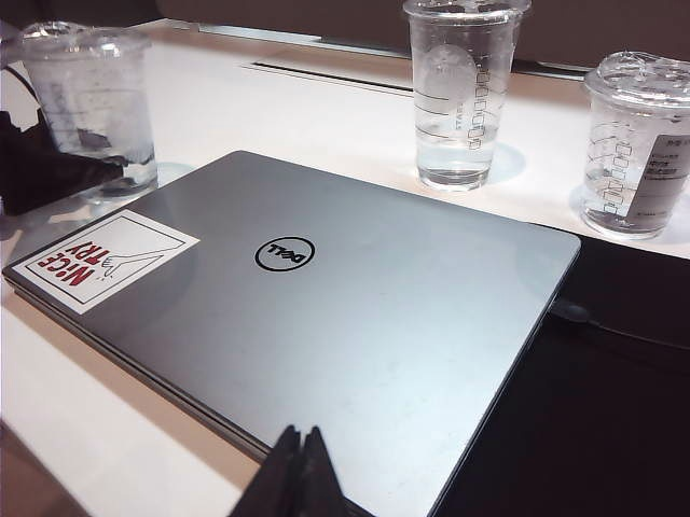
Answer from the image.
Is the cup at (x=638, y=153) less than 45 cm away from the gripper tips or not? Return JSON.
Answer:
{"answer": true}
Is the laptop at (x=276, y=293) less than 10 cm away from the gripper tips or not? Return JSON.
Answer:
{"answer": false}
